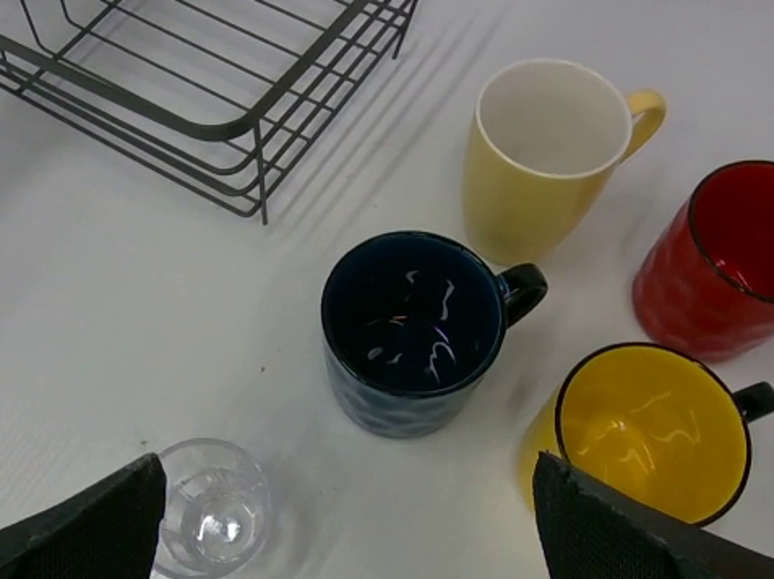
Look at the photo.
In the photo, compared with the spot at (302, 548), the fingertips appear higher.
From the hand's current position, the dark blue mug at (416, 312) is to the right.
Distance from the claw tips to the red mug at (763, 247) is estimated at 34 cm.
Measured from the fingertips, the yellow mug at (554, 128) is 29 cm away.
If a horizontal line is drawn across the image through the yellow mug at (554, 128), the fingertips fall below it.
